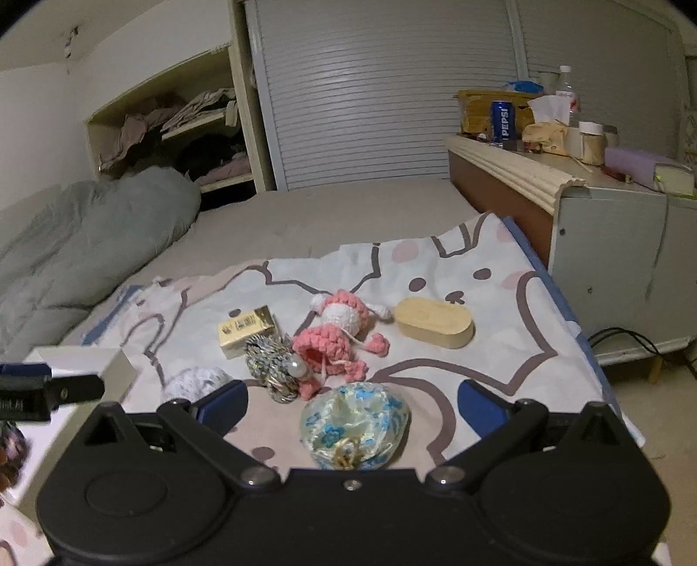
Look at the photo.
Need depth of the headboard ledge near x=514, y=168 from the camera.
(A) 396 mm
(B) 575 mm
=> (A) 396 mm
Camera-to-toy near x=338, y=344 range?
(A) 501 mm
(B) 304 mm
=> (B) 304 mm
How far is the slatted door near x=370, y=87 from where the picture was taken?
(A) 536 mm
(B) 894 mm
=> (B) 894 mm
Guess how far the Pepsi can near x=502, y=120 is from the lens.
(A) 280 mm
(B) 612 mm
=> (B) 612 mm
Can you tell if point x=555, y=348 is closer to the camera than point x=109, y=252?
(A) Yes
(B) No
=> (A) Yes
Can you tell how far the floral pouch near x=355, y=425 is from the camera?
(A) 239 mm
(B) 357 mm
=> (A) 239 mm
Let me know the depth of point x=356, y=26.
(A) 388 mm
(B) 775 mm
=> (B) 775 mm
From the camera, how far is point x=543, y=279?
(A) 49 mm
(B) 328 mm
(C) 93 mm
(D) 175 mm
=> (B) 328 mm
